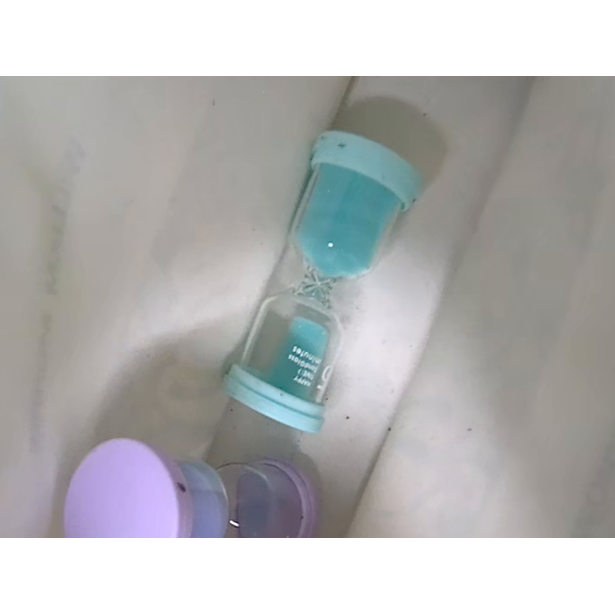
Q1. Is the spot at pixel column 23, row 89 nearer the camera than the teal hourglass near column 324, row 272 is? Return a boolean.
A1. True

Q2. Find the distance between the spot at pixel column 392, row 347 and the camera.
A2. Maybe 25.5 centimeters.

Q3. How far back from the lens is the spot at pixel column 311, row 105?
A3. Its depth is about 23.5 centimeters.

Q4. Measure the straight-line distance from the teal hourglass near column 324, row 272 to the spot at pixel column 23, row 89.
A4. Straight line: 14.6 centimeters.

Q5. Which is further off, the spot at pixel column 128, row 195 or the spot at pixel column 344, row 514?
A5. I think the spot at pixel column 344, row 514.

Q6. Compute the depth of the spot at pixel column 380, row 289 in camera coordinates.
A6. About 25.8 centimeters.

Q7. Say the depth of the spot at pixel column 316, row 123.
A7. 24.5 centimeters, roughly.

